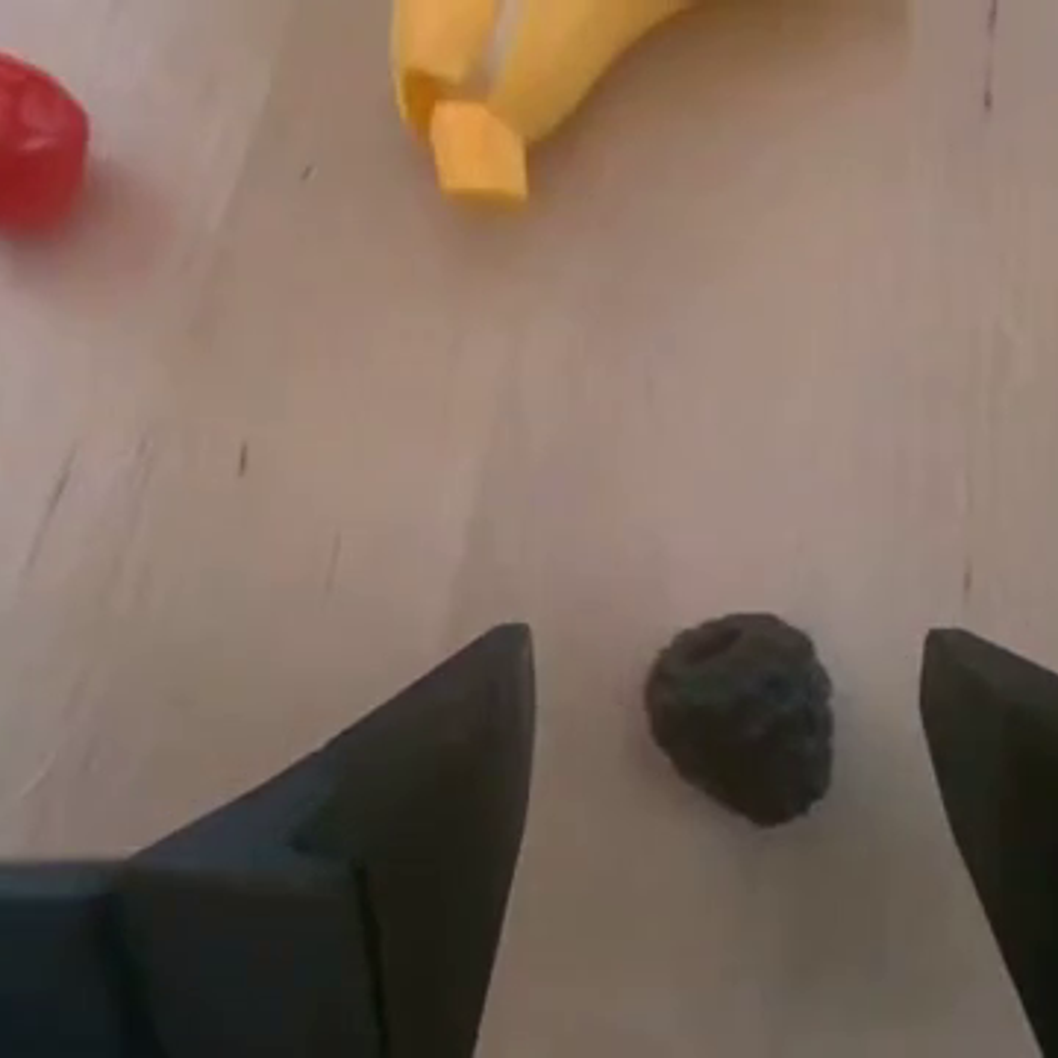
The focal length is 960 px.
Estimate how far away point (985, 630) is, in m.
0.14
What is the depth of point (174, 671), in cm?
13.2
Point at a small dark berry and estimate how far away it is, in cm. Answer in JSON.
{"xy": [745, 715], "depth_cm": 11.8}
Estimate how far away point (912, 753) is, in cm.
13.8
